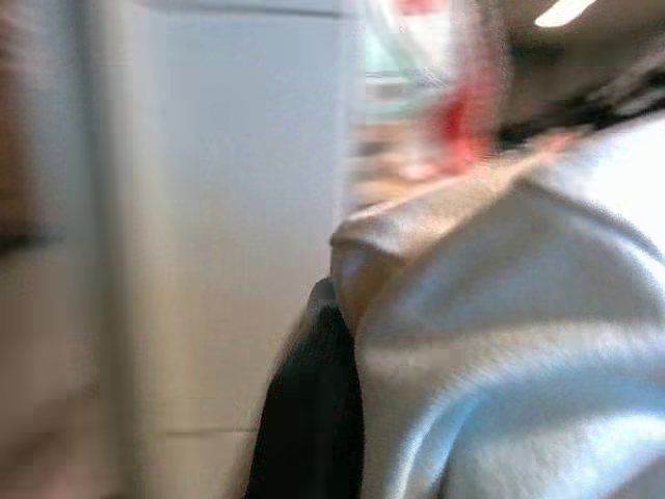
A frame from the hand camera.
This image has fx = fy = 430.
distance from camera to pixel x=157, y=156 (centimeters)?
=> 25.3 centimeters
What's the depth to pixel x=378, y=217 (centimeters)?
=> 7.4 centimeters
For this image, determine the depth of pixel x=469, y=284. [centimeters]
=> 5.9 centimeters
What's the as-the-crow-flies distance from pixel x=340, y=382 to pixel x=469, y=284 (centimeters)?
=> 2.3 centimeters
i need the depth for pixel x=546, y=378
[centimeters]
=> 5.6 centimeters
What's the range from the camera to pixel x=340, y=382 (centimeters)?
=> 6.0 centimeters
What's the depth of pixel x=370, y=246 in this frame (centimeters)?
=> 7.1 centimeters
